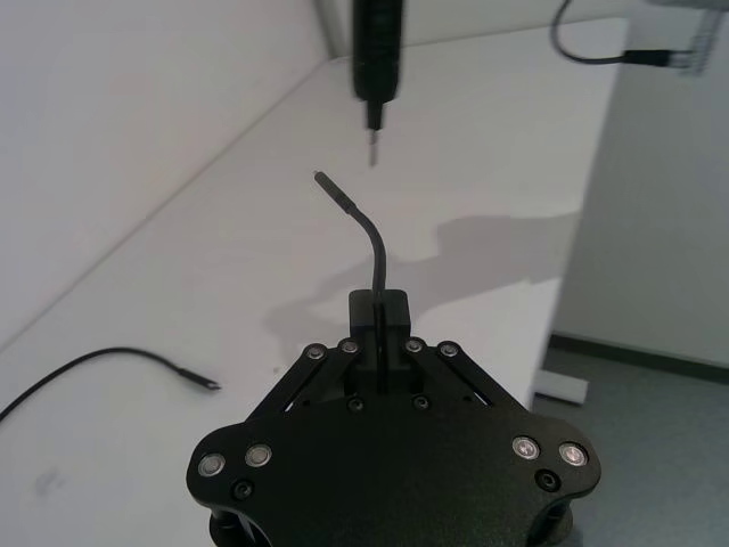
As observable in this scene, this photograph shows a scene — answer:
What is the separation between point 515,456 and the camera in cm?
10.1

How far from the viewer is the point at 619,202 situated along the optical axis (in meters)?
0.82

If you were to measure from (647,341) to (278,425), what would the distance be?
1.11 metres

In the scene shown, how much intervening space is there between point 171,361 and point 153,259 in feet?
0.56

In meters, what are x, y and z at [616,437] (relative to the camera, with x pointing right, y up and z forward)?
(0.545, -0.349, 0.955)

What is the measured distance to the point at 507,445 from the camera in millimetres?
104

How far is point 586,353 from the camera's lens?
3.624 ft

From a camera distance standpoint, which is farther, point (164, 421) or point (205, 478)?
point (164, 421)

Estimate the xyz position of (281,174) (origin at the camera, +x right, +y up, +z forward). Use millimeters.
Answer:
(-103, 126, 567)

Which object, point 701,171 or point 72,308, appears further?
point 701,171

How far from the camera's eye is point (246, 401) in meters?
0.32

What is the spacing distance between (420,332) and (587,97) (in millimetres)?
369

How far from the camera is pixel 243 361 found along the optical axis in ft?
1.14

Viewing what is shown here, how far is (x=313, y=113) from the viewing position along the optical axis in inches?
27.35

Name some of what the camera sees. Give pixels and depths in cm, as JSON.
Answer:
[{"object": "pale panel", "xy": [672, 184], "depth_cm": 76.1}, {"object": "grey floor", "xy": [648, 445], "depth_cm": 92.8}]

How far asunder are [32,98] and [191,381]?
0.35 metres

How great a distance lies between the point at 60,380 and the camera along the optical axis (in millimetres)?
384

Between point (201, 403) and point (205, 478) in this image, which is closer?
point (205, 478)
